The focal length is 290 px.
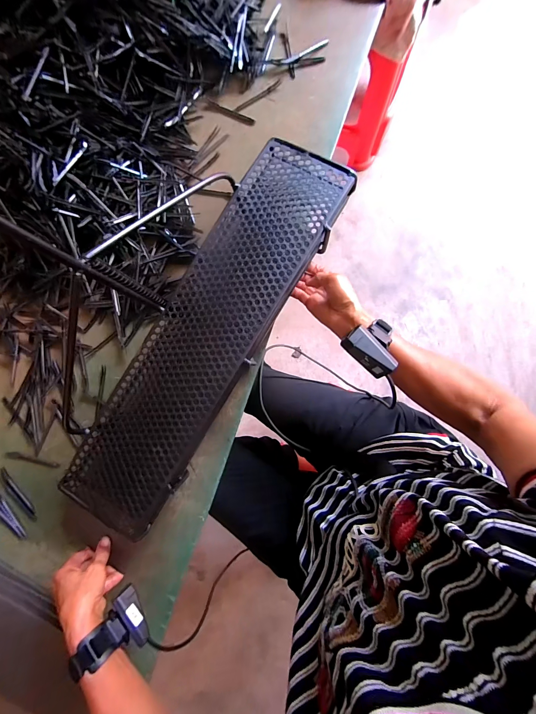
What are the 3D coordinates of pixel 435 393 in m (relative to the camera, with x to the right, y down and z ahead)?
(0.207, 0.045, 0.359)

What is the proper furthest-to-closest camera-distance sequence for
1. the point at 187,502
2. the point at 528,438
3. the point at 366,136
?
the point at 366,136
the point at 187,502
the point at 528,438

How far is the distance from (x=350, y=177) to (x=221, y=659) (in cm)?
146.9

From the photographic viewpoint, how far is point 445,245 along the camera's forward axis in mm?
1015

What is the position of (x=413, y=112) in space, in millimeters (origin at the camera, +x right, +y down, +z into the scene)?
(555, -931, 1104)

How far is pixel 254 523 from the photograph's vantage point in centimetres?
55.5

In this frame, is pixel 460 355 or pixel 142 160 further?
pixel 460 355

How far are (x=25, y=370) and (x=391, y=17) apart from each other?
1095 millimetres

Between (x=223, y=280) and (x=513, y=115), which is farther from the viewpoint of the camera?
(x=513, y=115)

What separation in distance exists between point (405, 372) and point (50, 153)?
601 millimetres

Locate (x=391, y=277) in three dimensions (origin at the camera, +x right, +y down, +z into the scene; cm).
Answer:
(43.4, -28.1, 101.6)

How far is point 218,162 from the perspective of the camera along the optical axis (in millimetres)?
499

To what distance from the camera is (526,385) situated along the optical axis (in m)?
0.95

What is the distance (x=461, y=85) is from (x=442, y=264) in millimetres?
648

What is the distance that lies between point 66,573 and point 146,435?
0.683 feet

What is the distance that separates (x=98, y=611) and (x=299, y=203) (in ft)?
2.00

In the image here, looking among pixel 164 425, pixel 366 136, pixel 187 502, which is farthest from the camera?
pixel 366 136

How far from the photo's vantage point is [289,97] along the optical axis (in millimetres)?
502

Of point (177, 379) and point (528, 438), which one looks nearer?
point (528, 438)

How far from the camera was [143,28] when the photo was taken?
1.398ft

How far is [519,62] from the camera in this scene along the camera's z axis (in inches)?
37.74

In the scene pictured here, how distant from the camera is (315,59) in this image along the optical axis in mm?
504

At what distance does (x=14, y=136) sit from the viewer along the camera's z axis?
0.42 metres
